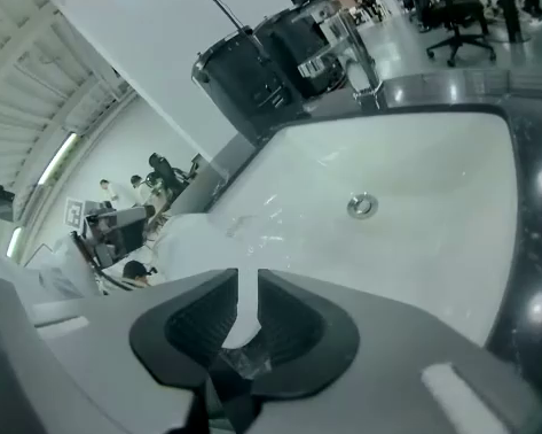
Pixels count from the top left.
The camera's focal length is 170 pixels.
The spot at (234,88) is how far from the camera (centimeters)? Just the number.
98.4
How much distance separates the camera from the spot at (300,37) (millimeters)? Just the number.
1128
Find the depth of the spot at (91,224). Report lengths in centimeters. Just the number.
23.1
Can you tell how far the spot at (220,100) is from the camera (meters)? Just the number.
1.051
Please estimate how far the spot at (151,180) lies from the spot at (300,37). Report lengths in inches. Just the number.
106.7
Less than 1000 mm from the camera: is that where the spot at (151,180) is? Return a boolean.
false
